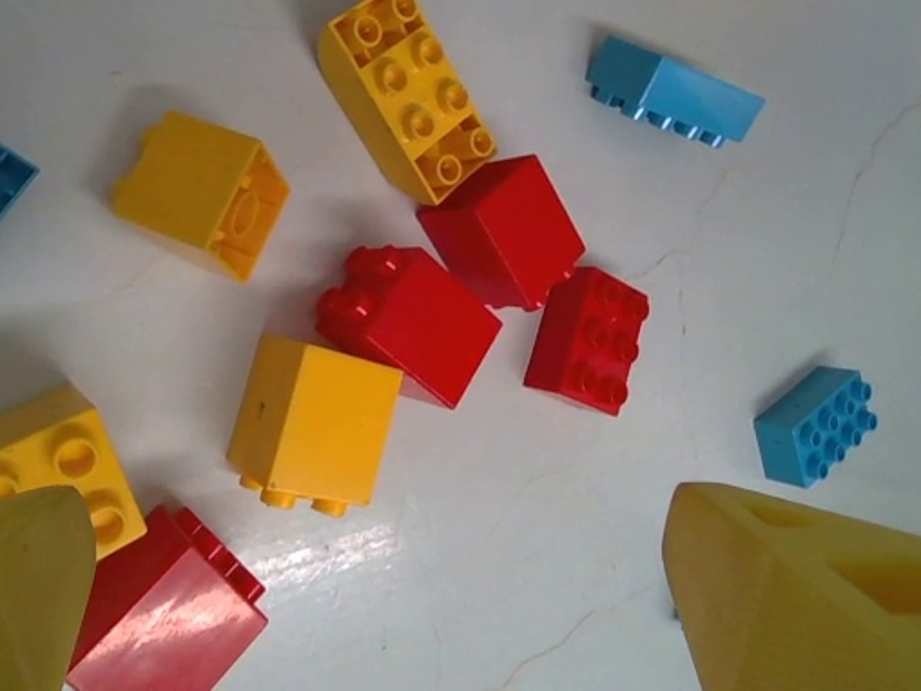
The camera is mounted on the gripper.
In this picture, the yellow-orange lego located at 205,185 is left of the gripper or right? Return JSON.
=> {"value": "left"}
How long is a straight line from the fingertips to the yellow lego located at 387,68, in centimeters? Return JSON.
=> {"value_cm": 14.6}
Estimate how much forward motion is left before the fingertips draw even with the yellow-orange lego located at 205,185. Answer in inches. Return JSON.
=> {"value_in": 3.8}
